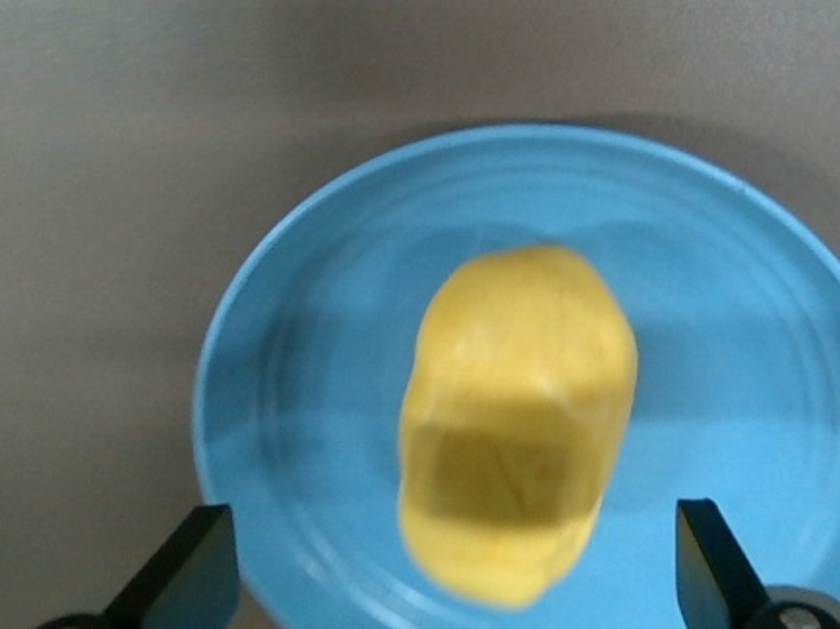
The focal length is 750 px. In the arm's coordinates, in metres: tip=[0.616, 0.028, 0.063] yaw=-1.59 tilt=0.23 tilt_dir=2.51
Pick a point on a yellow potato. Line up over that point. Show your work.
Yellow potato: at (521, 391)
Spot straight below the gripper: (466, 481)
Gap right in the image ~ 0.014 m
Gap up in the image ~ 0.024 m
Image right, in the arm's axes = (cos(yaw), sin(yaw)) = (cos(-1.59), sin(-1.59)) = (-0.019, -1.000)
Image up, in the arm's axes = (-sin(yaw), cos(yaw)) = (1.000, -0.019)
Move = gap right * image right + gap up * image up = 0.014 * (-0.019, -1.000) + 0.024 * (1.000, -0.019) = (0.024, -0.014) m
New position = tip + move = (0.616, 0.028) + (0.024, -0.014) = (0.640, 0.014) m
Length of the move = sqrt(0.024**2 + (-0.014)**2) = 0.028 m
Already lined up (within 0.02 m)? 0.028 >= 0.02, so no
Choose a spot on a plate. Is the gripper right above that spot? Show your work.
Plate: at (769, 415)
Spot straight below the gripper: (466, 481)
Gap right in the image ~ 0.079 m
Gap up in the image ~ -0.003 m
Image right, in the arm's axes = (cos(yaw), sin(yaw)) = (cos(-1.59), sin(-1.59)) = (-0.019, -1.000)
Image up, in the arm's axes = (-sin(yaw), cos(yaw)) = (1.000, -0.019)
Move = gap right * image right + gap up * image up = 0.079 * (-0.019, -1.000) + (-0.003) * (1.000, -0.019) = (-0.005, -0.079) m
New position = tip + move = (0.616, 0.028) + (-0.005, -0.079) = (0.611, -0.051) m
Length of the move = sqrt((-0.005)**2 + (-0.079)**2) = 0.079 m
Lined up (within 0.02 m)? 0.079 >= 0.02, so no
